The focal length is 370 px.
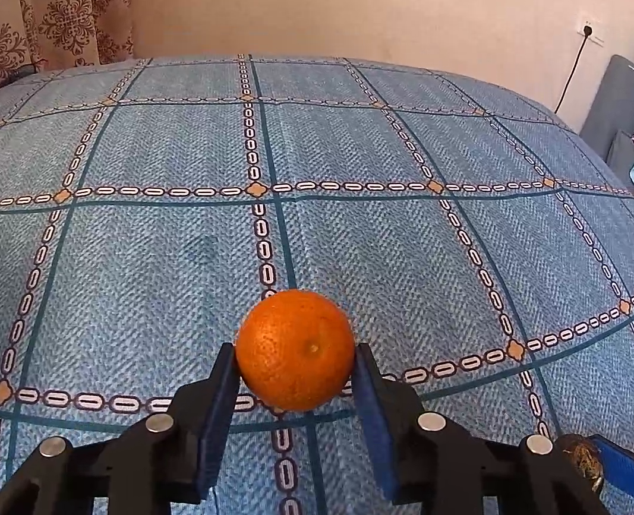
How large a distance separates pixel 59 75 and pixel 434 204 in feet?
1.510

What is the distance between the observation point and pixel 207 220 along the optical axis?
0.201m

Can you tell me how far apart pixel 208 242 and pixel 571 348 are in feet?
0.727

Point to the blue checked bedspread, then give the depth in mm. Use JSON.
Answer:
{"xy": [356, 230], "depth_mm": 214}

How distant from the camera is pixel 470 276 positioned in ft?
0.661

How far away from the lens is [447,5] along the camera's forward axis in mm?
865

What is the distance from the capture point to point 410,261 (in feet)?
0.668

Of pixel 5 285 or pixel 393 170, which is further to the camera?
pixel 393 170

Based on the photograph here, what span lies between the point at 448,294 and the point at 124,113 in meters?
0.280

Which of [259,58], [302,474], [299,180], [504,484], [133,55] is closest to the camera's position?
[504,484]

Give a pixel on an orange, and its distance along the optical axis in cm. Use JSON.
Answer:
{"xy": [297, 343], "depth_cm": 10.4}

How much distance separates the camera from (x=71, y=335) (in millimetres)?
137

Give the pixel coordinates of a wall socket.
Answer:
(588, 30)

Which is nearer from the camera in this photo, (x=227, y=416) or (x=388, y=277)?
(x=227, y=416)

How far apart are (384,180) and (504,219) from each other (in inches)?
3.75

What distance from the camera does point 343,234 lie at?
0.210 metres

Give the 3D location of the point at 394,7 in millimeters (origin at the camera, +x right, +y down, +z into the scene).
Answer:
(239, -727, 871)

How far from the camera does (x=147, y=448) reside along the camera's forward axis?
0.218 ft

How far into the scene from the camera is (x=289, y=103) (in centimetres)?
30.7

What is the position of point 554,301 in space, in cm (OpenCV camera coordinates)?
(15.4, 2.7, 19.9)
